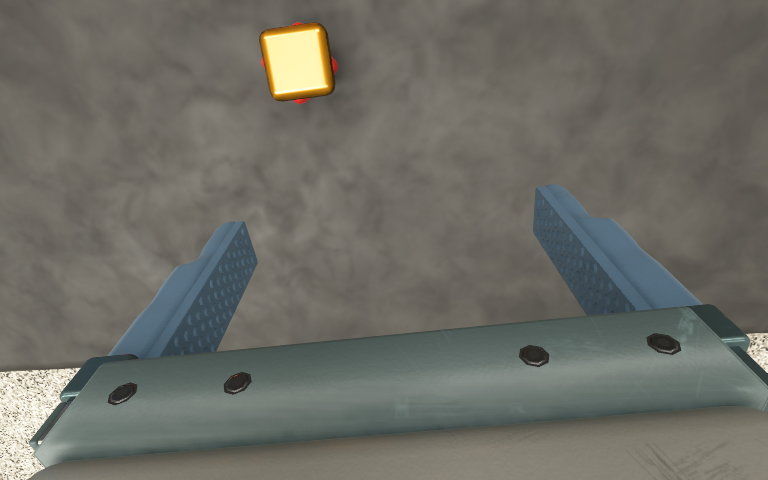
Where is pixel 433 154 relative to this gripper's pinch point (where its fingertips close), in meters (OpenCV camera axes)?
(0.040, -0.068, 0.196)

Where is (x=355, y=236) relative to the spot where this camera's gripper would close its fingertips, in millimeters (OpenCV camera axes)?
(-29, 2, 226)

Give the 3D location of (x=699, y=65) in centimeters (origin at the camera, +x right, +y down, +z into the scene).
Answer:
(24.7, -13.7, 32.7)

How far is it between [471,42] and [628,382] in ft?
1.052

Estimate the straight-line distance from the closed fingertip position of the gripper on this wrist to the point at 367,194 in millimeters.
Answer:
215

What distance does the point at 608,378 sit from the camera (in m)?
0.063

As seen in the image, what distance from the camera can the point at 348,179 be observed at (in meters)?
0.371

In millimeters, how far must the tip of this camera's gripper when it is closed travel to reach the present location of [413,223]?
221

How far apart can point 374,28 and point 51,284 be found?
0.402 m

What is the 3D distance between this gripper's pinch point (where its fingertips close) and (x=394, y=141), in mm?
209

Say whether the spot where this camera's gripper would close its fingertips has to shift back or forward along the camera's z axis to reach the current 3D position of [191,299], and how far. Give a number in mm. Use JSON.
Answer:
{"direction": "back", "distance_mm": 44}

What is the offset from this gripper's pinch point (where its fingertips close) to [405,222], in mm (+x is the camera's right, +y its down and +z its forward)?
(17, -11, 219)

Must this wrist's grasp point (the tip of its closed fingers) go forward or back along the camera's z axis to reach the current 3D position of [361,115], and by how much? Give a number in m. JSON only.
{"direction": "forward", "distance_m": 0.187}

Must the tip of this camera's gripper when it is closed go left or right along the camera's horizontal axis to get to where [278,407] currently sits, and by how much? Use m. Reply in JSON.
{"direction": "left", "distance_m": 0.019}

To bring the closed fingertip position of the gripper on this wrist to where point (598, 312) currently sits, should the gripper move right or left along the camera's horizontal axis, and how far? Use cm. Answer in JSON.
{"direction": "right", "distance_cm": 5.6}

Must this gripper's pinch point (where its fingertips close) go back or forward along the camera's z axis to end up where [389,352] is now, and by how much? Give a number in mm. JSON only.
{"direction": "back", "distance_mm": 90}

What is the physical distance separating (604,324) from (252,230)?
359 millimetres

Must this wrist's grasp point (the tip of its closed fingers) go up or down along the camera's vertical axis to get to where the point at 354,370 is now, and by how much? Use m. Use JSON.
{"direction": "down", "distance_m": 0.028}

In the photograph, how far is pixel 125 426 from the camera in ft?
0.220

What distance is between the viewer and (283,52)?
0.298m
